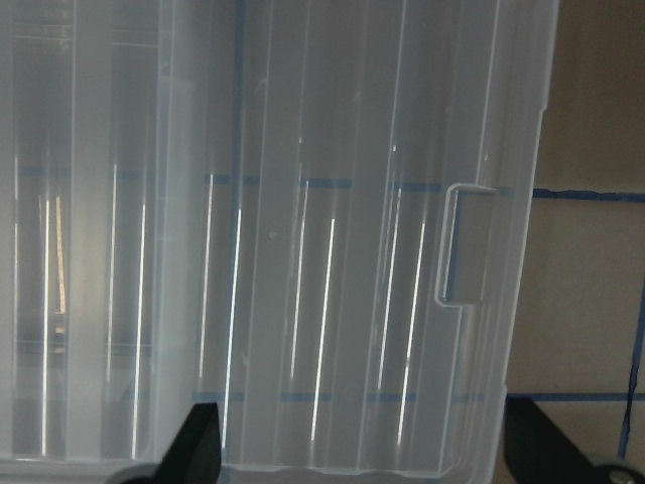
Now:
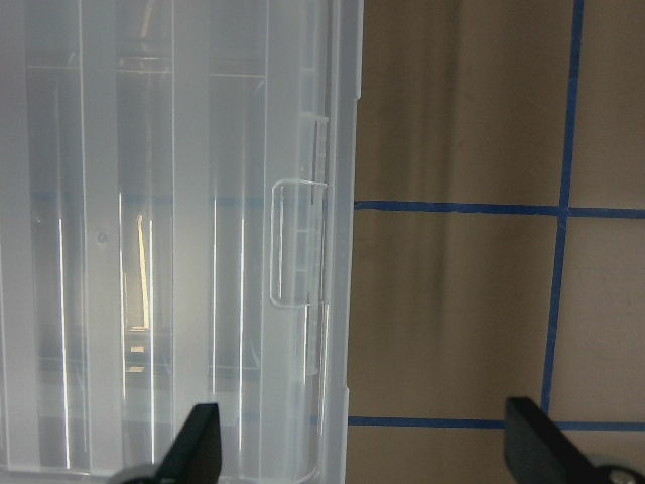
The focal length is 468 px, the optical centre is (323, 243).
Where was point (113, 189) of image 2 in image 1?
[9, 161]
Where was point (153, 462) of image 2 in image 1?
[46, 441]
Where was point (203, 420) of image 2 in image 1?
on the gripper
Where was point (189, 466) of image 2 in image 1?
on the gripper
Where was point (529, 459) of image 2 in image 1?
on the gripper
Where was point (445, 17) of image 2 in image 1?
out of view
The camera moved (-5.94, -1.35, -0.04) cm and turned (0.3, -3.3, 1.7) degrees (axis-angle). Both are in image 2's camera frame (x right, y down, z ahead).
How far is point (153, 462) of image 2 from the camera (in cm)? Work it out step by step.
In image 1: (46, 441)
Lens distortion: small
Corrected for the turn = (46, 441) rotated by (-0.3, 3.3, -1.7) degrees = (86, 445)
Shift in x = 86 - 153 = -67 px
Pixels from centre = 86 - 323 = -237 px
Depth = (focal length × move right - pixels from centre × move ahead) / shift = (468 × (-5.94) - (-237) × (-0.04)) / (-67) = (-2779.92 - 9.48) / (-67) = -2789.4 / (-67) = 41.6 cm
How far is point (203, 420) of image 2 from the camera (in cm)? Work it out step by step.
In image 1: it moves with the camera, so can't triangulate
Depth ≈ 13.2 cm
